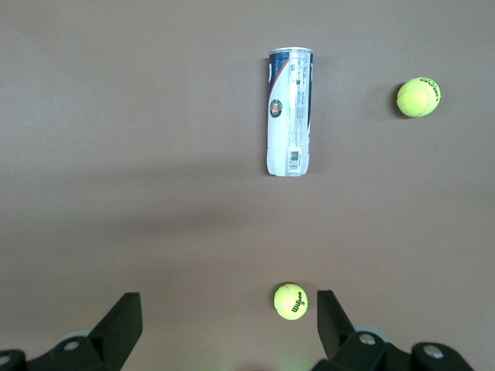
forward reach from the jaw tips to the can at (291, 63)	34.1cm.
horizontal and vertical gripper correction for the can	Right 8.1cm / up 21.9cm.
